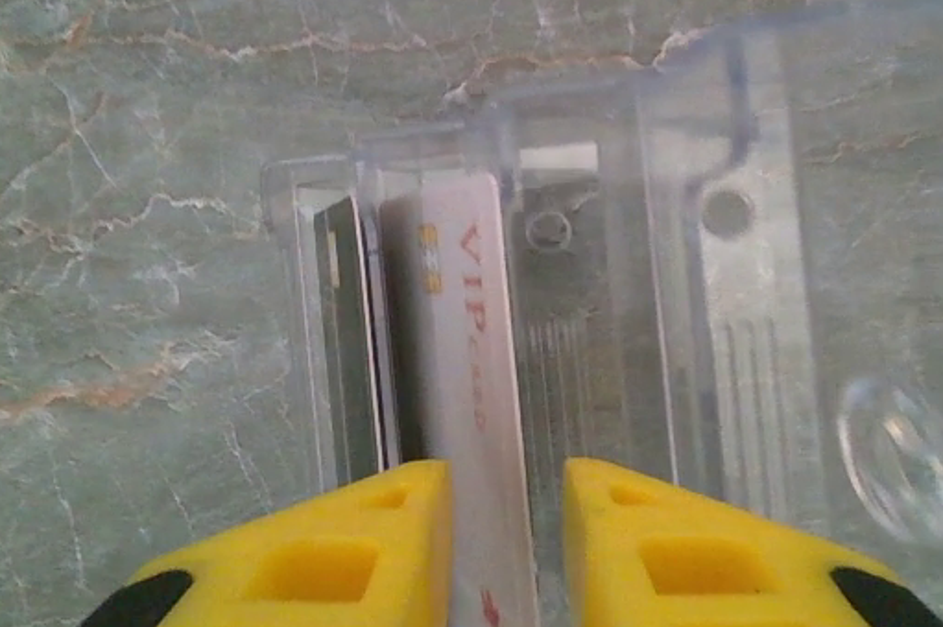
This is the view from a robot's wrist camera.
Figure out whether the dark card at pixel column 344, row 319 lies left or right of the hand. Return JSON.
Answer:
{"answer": "left"}
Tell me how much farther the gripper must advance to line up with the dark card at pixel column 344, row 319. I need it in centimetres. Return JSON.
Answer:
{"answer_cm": 7.5}
